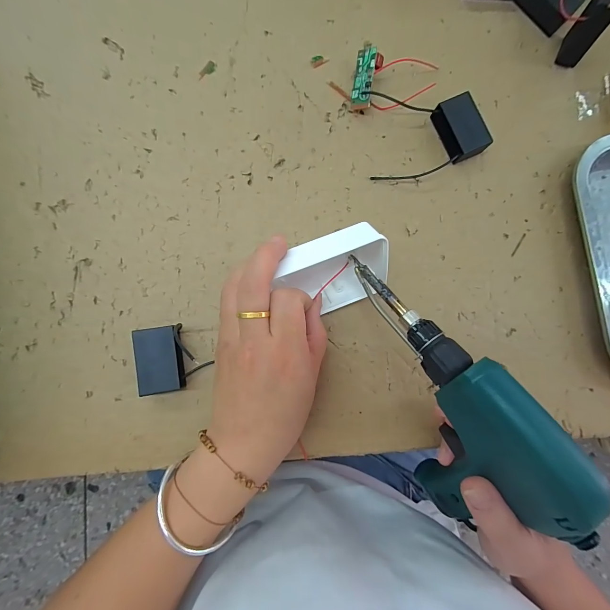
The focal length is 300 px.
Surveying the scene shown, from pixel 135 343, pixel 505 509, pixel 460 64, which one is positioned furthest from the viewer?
pixel 460 64

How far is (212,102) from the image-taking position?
0.256m

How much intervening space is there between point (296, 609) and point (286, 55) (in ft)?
1.279

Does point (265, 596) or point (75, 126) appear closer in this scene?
point (265, 596)

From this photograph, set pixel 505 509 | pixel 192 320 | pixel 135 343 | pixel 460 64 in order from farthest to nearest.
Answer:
pixel 460 64 > pixel 192 320 > pixel 135 343 > pixel 505 509

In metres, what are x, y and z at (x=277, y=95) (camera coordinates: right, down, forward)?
(-0.023, -0.178, 0.259)

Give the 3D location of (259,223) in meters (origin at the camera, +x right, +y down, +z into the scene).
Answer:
(-0.037, -0.067, 0.249)

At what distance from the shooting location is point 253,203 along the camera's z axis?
0.250 meters

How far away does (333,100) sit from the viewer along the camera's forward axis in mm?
261

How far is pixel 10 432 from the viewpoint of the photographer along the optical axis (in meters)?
0.224

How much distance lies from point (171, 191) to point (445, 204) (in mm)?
229

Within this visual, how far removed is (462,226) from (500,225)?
0.112 feet

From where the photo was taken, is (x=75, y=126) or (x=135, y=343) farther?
(x=75, y=126)

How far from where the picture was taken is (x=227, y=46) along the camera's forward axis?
26.0 cm

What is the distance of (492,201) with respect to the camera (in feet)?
0.860

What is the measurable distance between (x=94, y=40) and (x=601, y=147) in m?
0.426

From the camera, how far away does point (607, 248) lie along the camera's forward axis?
26.3 cm

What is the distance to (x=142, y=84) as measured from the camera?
25.5 cm

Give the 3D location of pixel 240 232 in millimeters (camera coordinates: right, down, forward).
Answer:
(-52, -59, 248)

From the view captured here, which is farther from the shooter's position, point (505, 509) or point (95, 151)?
point (95, 151)

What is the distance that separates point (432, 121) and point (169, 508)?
0.355 metres

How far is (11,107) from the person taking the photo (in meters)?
0.247

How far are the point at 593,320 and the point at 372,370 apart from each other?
0.631ft
